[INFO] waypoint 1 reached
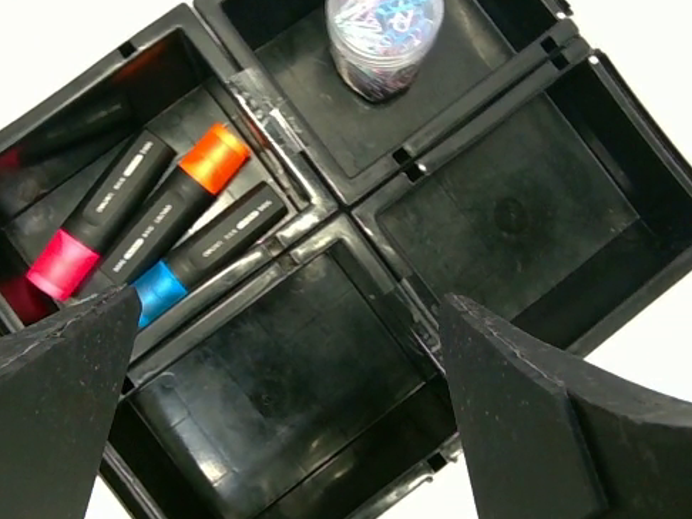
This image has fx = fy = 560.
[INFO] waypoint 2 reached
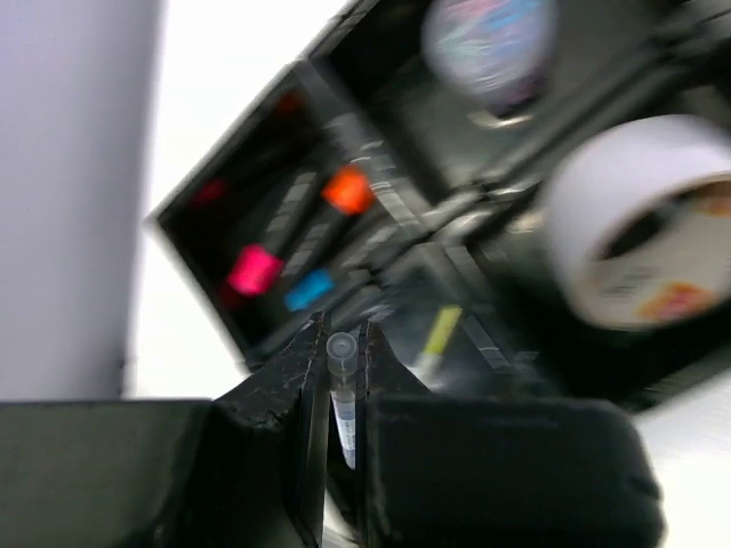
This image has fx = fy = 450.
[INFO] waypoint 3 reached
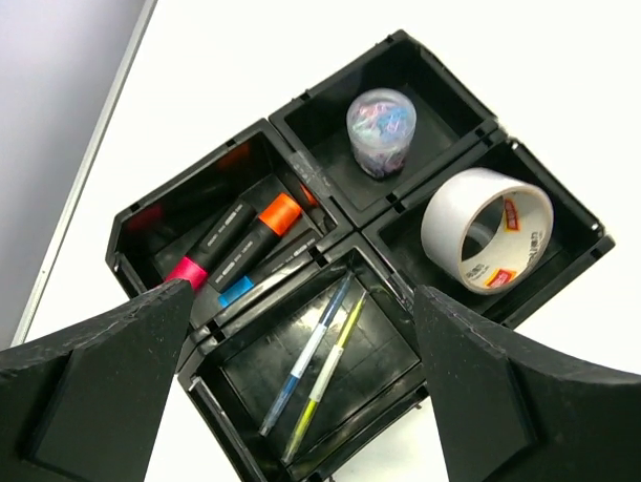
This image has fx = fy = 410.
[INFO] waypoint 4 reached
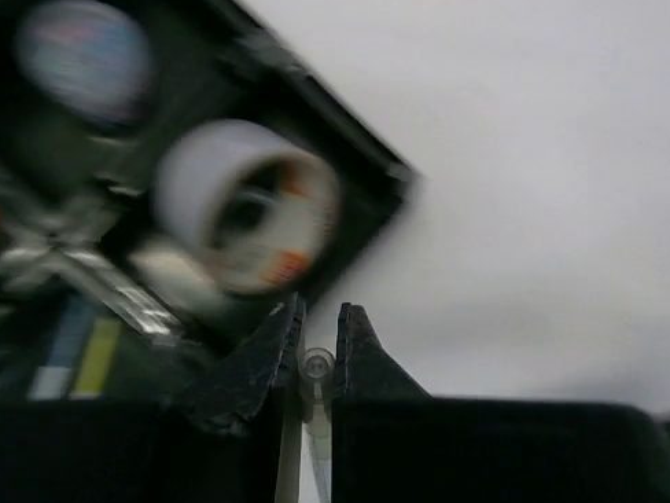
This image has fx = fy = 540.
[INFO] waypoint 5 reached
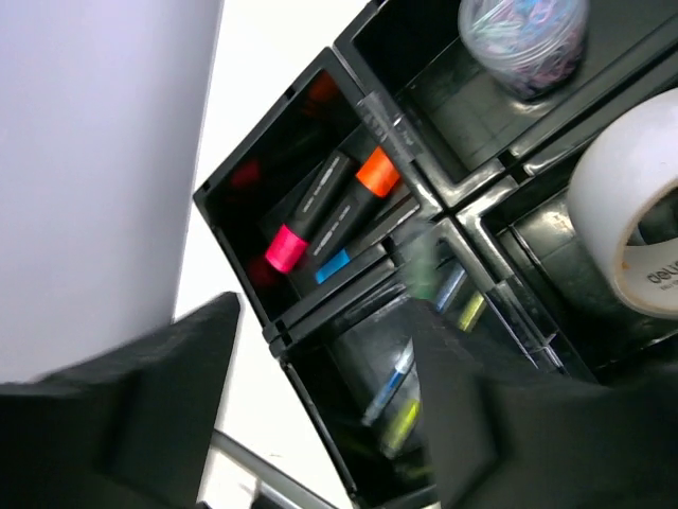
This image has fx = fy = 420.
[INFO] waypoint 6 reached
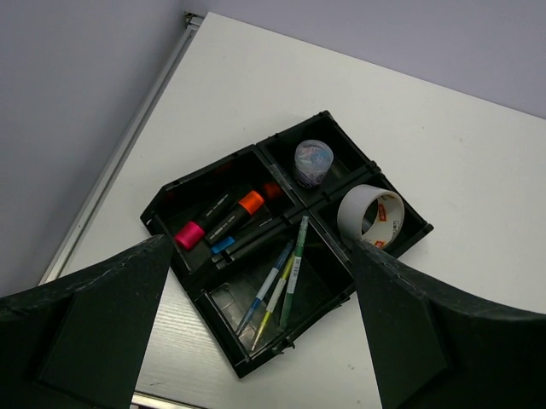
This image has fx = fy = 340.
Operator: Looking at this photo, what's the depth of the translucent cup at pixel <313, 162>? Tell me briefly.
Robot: It's roughly 20.2 inches from the lens.
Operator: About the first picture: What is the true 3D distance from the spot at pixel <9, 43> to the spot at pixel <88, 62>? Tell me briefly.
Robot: approx 1.9 inches
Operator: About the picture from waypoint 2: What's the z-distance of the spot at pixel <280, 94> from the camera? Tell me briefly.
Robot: Looks like 9.6 inches.
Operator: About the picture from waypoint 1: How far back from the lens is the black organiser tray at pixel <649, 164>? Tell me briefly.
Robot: That's 12.5 inches.
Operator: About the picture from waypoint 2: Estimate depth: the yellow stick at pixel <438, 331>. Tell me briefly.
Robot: 11.8 inches, roughly.
